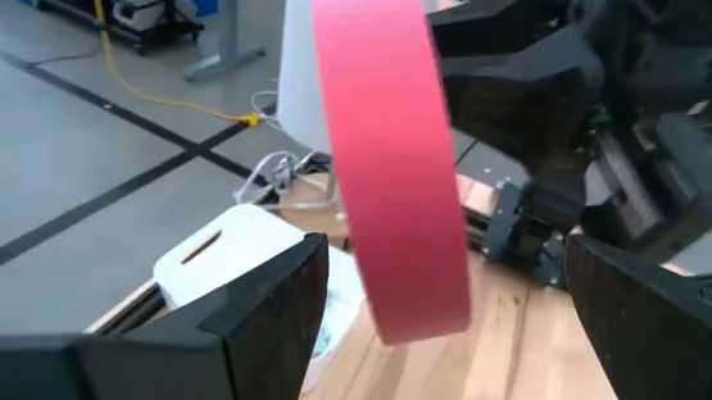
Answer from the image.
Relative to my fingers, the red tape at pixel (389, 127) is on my left.
